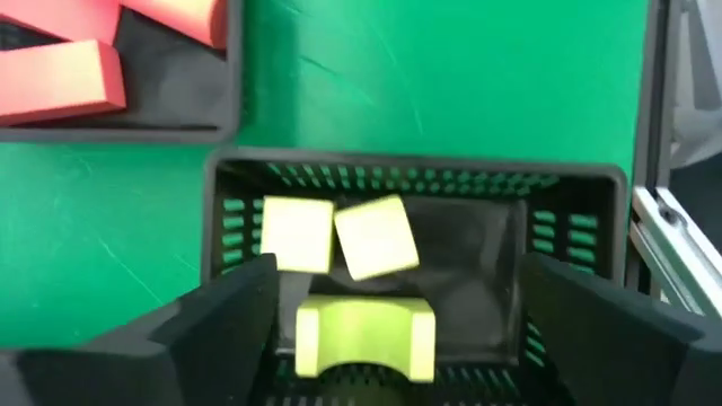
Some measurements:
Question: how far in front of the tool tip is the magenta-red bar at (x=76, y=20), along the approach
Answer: 4.3 inches from the fingertips.

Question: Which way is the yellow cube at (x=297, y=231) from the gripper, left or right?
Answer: It's left for the yellow cube at (x=297, y=231).

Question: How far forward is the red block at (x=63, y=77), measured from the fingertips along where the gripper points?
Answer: The red block at (x=63, y=77): 4.0 inches.

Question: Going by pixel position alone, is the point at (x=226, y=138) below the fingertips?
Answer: No.

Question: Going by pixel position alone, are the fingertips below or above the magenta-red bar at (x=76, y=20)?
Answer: In the image, the fingertips are below the magenta-red bar at (x=76, y=20).

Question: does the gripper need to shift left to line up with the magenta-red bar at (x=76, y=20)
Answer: Yes

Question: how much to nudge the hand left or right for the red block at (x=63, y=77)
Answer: Just about 6.5 inches left.

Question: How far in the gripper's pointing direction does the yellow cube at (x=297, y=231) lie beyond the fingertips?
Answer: Looks like 2.6 inches.

